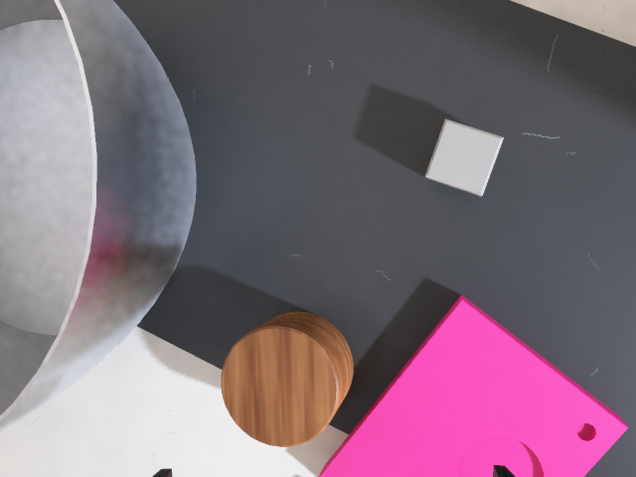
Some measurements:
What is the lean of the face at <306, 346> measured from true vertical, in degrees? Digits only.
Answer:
89
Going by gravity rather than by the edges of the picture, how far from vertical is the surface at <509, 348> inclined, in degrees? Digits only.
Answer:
90
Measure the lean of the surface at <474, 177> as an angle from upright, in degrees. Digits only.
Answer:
90
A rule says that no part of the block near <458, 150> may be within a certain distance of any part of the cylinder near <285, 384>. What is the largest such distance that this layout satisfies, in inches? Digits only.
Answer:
3
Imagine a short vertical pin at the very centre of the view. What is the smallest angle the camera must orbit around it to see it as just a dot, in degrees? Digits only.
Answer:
15
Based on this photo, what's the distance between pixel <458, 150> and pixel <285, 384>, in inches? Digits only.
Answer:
5
